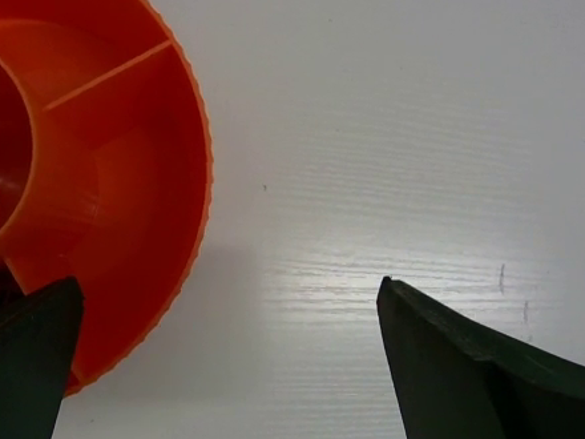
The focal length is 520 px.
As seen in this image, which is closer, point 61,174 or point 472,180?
point 61,174

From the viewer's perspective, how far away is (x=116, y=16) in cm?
16.8

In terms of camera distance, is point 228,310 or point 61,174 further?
point 228,310

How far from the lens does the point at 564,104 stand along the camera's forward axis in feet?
0.949

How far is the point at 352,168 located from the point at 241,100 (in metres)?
0.064

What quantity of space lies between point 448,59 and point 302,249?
0.125 meters

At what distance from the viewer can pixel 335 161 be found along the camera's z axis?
260mm

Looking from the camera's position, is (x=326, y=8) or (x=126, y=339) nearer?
(x=126, y=339)

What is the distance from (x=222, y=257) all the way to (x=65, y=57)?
11.0 centimetres

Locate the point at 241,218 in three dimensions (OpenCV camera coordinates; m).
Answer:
(-0.025, 0.000, 0.249)

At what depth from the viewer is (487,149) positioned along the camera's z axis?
0.278 meters

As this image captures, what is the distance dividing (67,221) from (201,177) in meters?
0.049

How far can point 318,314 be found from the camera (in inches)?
10.00

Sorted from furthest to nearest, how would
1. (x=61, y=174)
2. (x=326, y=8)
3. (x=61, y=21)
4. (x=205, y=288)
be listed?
(x=326, y=8)
(x=205, y=288)
(x=61, y=21)
(x=61, y=174)

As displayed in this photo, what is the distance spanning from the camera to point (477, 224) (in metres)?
0.274

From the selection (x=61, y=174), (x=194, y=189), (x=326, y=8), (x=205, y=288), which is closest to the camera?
(x=61, y=174)

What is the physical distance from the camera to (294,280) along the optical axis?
0.252m

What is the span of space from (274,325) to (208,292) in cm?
3.6

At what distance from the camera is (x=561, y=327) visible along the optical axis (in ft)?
0.922

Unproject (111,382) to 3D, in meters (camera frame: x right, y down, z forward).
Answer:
(-0.083, 0.075, 0.231)

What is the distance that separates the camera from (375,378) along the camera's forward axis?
10.17 inches

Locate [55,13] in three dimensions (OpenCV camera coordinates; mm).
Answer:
(-89, -77, 190)

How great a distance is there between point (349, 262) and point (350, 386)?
0.060 metres
